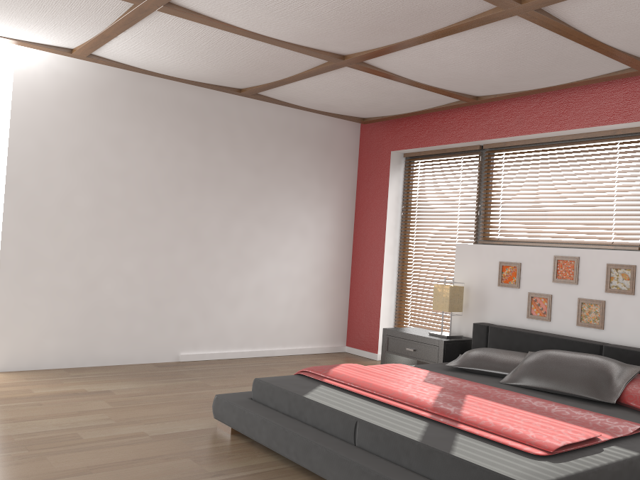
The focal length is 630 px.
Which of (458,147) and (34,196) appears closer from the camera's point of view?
(34,196)

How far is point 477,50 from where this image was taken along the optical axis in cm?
382

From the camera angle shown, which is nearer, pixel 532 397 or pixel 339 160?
pixel 532 397

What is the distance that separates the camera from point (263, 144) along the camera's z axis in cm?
600

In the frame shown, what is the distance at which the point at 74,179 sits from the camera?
4.96 metres

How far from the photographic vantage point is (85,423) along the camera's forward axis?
3557 mm

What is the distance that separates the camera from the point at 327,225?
21.3 ft

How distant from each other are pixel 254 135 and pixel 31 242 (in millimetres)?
2198

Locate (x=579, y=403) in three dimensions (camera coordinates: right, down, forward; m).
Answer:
(1.45, 0.91, 3.53)

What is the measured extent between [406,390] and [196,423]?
4.18ft

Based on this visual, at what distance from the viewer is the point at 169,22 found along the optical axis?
12.4 feet

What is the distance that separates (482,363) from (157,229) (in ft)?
9.49

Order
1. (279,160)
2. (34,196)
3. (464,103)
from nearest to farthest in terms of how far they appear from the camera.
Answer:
(34,196), (464,103), (279,160)

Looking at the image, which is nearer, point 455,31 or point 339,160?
point 455,31

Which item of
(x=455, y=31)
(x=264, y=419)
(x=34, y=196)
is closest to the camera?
(x=264, y=419)

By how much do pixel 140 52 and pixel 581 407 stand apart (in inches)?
141

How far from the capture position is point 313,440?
2.92 m

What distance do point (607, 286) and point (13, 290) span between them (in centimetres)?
430

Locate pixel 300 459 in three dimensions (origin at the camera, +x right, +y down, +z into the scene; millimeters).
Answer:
(-92, 1029, 2958)

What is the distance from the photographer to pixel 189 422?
371cm

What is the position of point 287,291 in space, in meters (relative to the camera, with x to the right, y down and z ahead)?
(-0.32, 0.51, 6.22)

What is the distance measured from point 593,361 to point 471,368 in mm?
784

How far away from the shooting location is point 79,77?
4.96 metres
